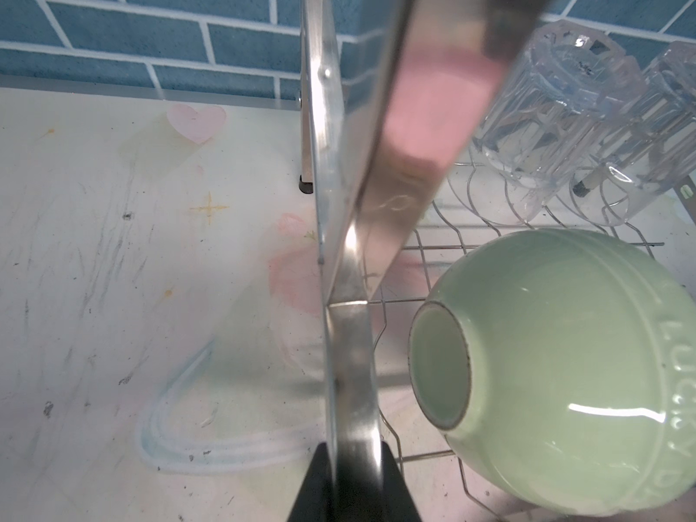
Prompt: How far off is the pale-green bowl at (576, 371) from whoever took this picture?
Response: 0.084 metres or so.

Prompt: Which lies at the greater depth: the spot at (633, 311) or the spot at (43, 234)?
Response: The spot at (43, 234), by depth.

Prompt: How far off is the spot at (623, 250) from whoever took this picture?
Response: Roughly 0.101 metres from the viewpoint.

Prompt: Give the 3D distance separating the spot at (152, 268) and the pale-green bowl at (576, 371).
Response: Straight line: 0.260 metres.

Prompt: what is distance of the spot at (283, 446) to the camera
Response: That's 0.186 metres.

